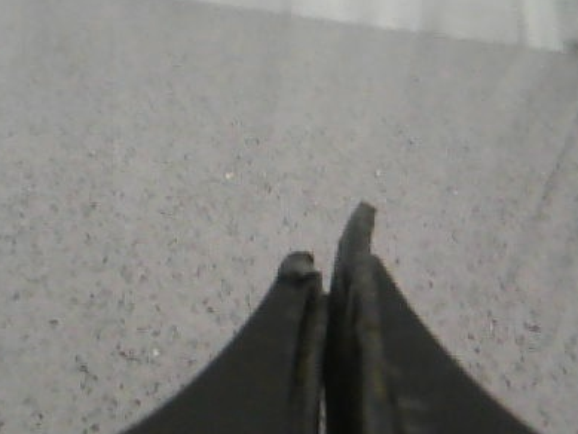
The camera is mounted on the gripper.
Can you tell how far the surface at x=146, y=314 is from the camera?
Roughly 279 mm.
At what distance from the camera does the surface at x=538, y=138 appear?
Roughly 504 mm.
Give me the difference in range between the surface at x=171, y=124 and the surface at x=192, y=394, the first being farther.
Roughly 374 mm.
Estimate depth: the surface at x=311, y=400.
Roughly 87 mm.
